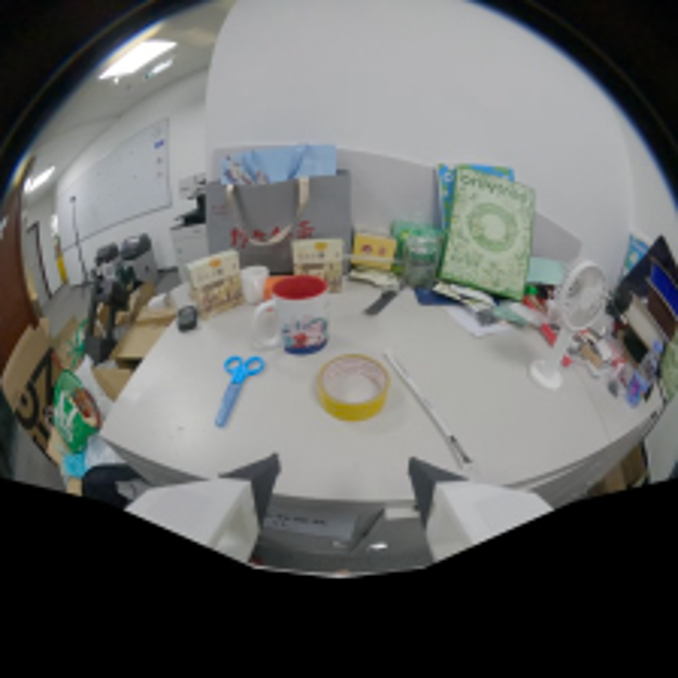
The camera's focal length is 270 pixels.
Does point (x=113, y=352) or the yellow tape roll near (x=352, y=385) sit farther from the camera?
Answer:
Point (x=113, y=352).
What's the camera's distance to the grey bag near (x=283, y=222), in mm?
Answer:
~490 millimetres.
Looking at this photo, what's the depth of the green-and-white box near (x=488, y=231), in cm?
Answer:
~48.4 centimetres.
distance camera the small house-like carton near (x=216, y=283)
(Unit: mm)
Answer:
~451 millimetres.
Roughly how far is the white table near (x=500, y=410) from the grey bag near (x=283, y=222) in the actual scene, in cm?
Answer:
~50.7 centimetres.
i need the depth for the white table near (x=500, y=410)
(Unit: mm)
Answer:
~301 millimetres.
